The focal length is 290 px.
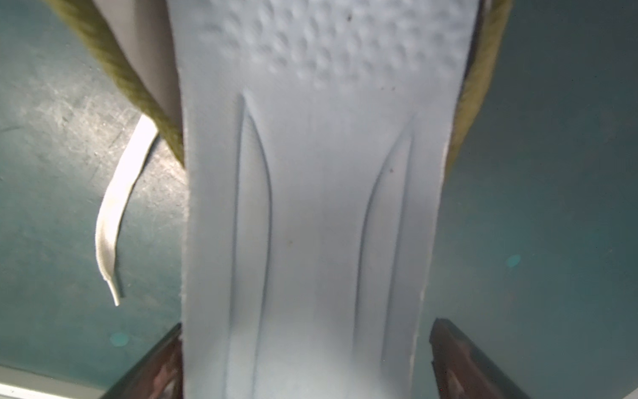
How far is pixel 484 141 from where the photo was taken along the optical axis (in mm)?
164

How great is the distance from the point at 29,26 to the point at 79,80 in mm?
25

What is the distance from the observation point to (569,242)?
20.7 centimetres

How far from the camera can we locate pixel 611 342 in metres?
0.264

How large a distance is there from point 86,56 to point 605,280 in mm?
355

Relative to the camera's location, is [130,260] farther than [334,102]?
Yes

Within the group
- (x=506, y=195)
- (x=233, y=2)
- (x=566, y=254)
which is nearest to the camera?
(x=233, y=2)

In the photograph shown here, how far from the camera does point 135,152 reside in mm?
137

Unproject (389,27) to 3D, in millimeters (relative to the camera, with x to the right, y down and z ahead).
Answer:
(16, -35, 62)

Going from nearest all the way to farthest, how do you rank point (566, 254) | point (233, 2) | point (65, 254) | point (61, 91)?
point (233, 2), point (61, 91), point (65, 254), point (566, 254)

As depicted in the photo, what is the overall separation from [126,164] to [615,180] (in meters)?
0.288

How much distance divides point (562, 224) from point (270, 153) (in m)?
0.218

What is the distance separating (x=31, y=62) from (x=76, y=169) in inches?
1.87

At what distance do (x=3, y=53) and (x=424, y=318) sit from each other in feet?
0.906

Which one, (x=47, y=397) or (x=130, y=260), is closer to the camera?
(x=130, y=260)

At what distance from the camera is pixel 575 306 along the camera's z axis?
237mm

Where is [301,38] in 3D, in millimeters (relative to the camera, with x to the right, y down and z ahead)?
(-4, -33, 60)

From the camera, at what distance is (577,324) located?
0.811ft

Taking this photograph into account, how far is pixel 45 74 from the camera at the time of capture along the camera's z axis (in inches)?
4.62

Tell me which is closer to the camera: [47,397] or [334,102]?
[334,102]

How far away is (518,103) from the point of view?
0.157 metres

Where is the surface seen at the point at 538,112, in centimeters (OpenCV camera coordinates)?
(12.1, -4.5, 16.1)

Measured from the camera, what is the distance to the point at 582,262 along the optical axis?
0.217 metres
